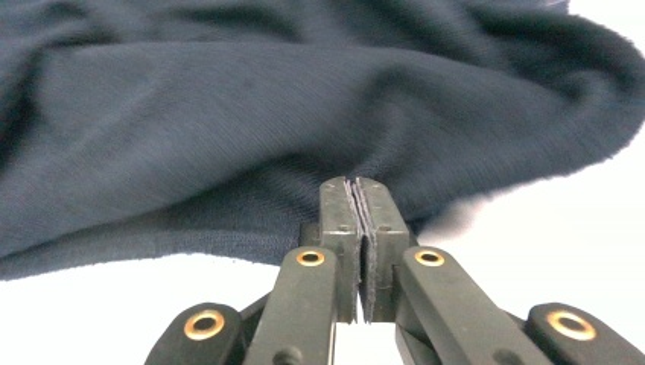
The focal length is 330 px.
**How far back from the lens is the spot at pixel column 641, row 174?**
16.4 cm.

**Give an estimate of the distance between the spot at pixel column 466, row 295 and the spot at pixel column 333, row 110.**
9.1 cm.

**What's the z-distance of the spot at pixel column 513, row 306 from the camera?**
13.4 cm.

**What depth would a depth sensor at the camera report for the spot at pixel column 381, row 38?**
18.1 cm.

